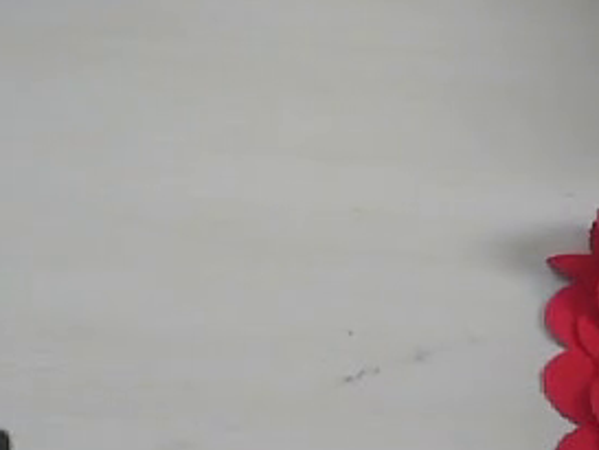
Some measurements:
Depth of the surface at (x=512, y=225) from the viewer, in inches? Just the number. 17.0
Need depth of the surface at (x=396, y=178) from the camera. In inches, please. Just the number. 18.0
which one closer to camera, the surface at (x=36, y=231) or the surface at (x=137, y=71)? surface at (x=36, y=231)
what is distance of the surface at (x=464, y=242) to the camera
In inches, please. Just the number. 16.6
How far is the surface at (x=36, y=231) away from the surface at (x=137, y=71), in inches? Just the number. 5.4
How far is the surface at (x=551, y=246) from me, looking through this camera, in inches? Just the number. 16.5
i need the depth for the surface at (x=325, y=16)
In inches, please. Just the number. 23.3
Give an estimate of the distance between the surface at (x=512, y=225) and the surface at (x=325, y=16). In inches, please. Just the number. 8.3
